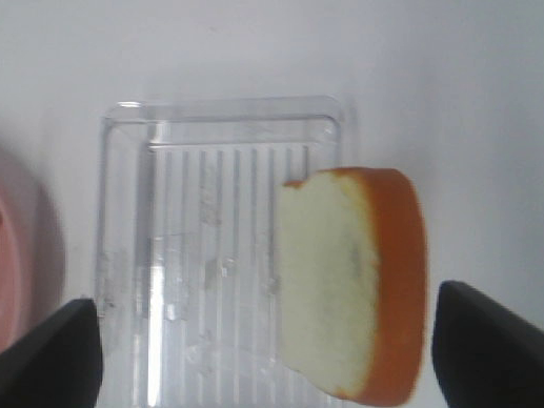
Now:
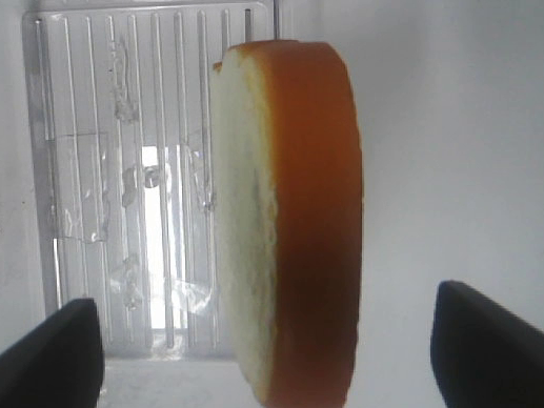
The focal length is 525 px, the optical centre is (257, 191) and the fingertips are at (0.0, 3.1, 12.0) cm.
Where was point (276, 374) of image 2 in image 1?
[375, 366]
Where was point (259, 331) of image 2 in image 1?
[356, 345]
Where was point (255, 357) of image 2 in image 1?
[350, 365]
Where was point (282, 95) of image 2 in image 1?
[380, 193]
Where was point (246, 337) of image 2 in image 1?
[340, 357]
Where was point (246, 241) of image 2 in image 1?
[340, 291]
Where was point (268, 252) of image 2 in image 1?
[369, 290]
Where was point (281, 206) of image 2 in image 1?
[382, 258]
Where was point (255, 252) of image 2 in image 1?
[351, 296]
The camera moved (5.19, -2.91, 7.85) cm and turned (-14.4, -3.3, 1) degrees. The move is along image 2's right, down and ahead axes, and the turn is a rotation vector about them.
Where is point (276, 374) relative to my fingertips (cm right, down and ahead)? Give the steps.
Match in image 1: (375, 366)
Lens distortion: small
With the camera's turn undone = (375, 366) rotated by (14.4, 3.3, -1) degrees = (403, 227)
Disparity in y = 227 - 374 = -147 px
Pixels from centre = 227 - 191 = 36 px
Depth = (focal length · move down - pixels from centre · move ahead) / disparity = (525 · (-2.91) - 36 · 7.85) / (-147) = (-1527.75 - 282.6) / (-147) = -1810.35 / (-147) = 12.3 cm
Right of the camera = (x - centre x) · depth / focal length = (276 - 257) · 12.3 / 525 = 0.4 cm
Down from the camera = (y - centre y) · depth / focal length = (374 - 191) · 12.3 / 525 = 4.3 cm
Offset = (right, down, depth) - fingertips = (0.4, 4.3, 12.3) - (0.0, 3.1, 12.0) = (0.4, 1.2, 0.3) cm
Between the fingers? maybe
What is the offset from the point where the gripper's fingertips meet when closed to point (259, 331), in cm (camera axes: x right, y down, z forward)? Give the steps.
Match in image 1: (356, 345)
Lens distortion: small
With the camera's turn undone = (356, 345) rotated by (14.4, 3.3, -1) degrees = (385, 208)
Disparity in x = 385 - 259 = 126 px
Pixels from centre = 385 - 257 = 128 px
Depth = (focal length · move right - pixels from centre · move ahead) / disparity = (525 · 5.19 - 128 · 7.85) / 126 = (2724.75 - 1004.8) / 126 = 1719.95 / 126 = 13.7 cm
Right of the camera = (x - centre x) · depth / focal length = (259 - 257) · 13.7 / 525 = 0.1 cm
Down from the camera = (y - centre y) · depth / focal length = (331 - 191) · 13.7 / 525 = 3.7 cm
Offset = (right, down, depth) - fingertips = (0.1, 3.7, 13.7) - (0.0, 3.1, 12.0) = (0.1, 0.6, 1.7) cm
Between the fingers? maybe
